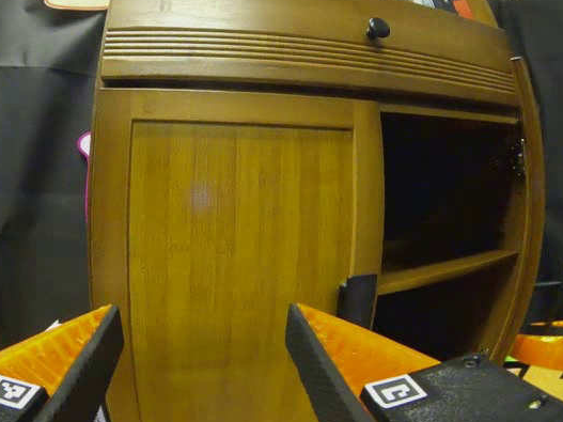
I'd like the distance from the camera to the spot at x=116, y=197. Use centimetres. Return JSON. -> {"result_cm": 25.2}
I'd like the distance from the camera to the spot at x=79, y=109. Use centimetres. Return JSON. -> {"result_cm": 54.8}
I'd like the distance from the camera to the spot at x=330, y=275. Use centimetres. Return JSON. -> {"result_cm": 31.8}
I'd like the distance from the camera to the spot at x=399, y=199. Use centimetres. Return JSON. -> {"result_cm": 70.2}
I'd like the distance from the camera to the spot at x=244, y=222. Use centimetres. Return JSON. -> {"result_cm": 28.9}
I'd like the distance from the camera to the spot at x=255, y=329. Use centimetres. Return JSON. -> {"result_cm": 30.2}
